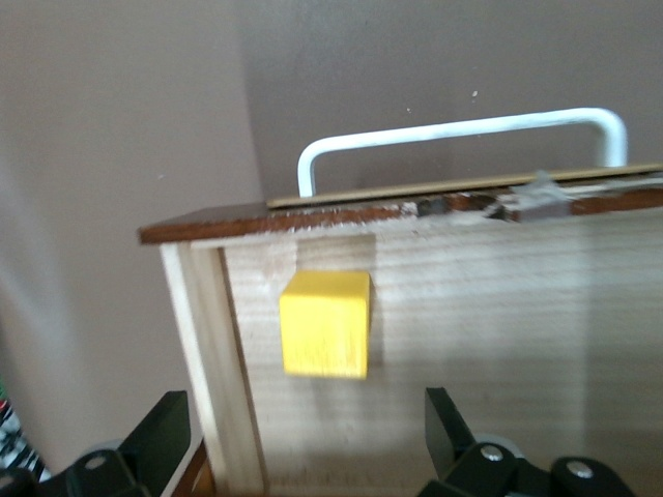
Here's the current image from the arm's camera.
Prompt: Which direction, left or right, is a sideways-moving arm going if it passes over the white handle before the yellow block at pixel <323, 304>?
Response: left

Prompt: After mirroring the image horizontally, which of the two has the smaller x coordinate, the yellow block at pixel <323, 304> or the white handle?
Response: the white handle

